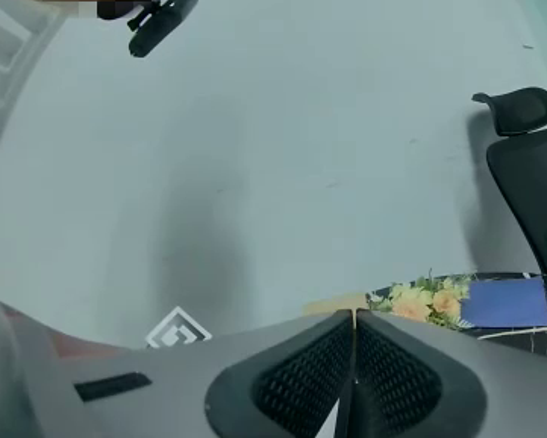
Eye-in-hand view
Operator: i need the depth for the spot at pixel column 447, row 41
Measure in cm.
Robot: about 48.7 cm
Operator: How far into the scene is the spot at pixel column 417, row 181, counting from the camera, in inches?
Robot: about 21.9 in
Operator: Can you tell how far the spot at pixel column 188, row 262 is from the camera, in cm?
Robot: about 65.5 cm
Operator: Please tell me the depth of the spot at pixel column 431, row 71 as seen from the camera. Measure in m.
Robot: about 0.513 m
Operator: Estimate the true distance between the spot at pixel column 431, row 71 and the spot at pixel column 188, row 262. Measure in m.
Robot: about 0.922 m
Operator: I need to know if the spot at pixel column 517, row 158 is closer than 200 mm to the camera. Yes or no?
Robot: no
